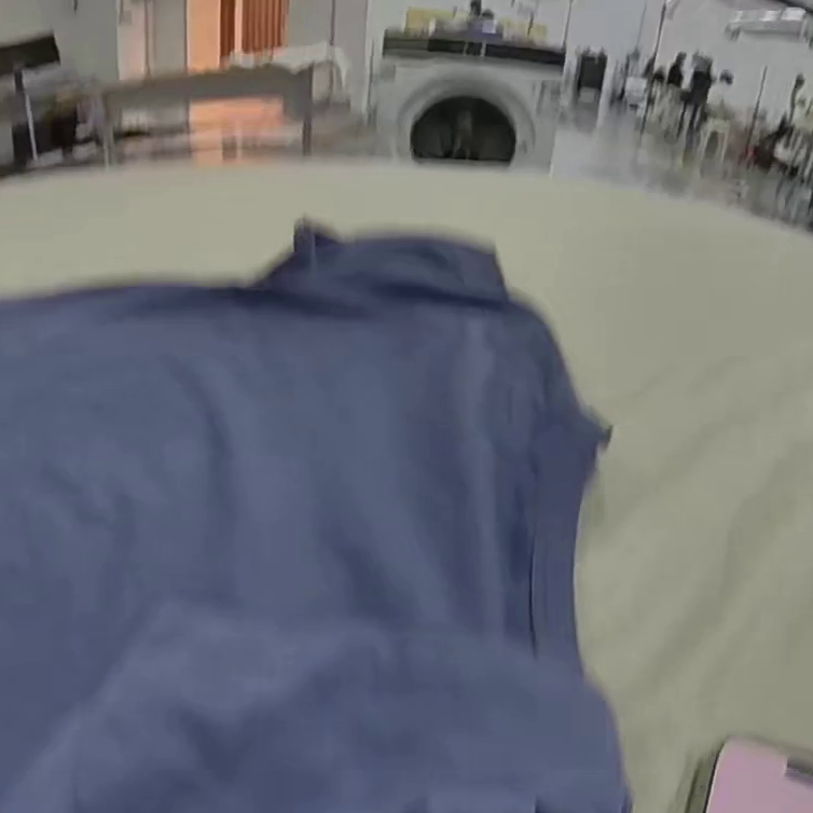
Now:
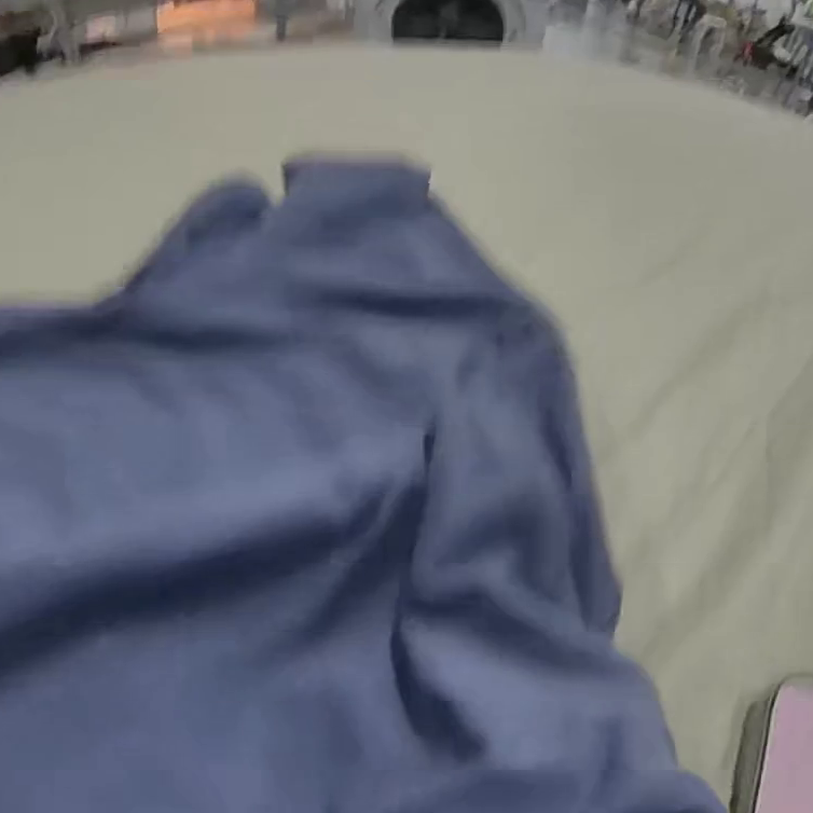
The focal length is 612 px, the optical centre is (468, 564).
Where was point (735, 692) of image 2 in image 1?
[684, 750]
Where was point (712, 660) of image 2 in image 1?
[665, 723]
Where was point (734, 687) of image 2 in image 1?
[683, 746]
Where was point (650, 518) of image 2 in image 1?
[616, 603]
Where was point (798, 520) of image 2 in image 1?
[751, 604]
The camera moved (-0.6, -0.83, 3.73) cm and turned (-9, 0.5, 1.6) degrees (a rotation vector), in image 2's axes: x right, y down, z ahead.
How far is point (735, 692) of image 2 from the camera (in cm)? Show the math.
Same point in image 1: (684, 750)
Lens distortion: too large to triangulate
Depth by eye ≈ 18.3 cm
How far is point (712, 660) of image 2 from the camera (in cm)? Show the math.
Same point in image 1: (665, 723)
Lens distortion: too large to triangulate
Depth by eye ≈ 18.9 cm
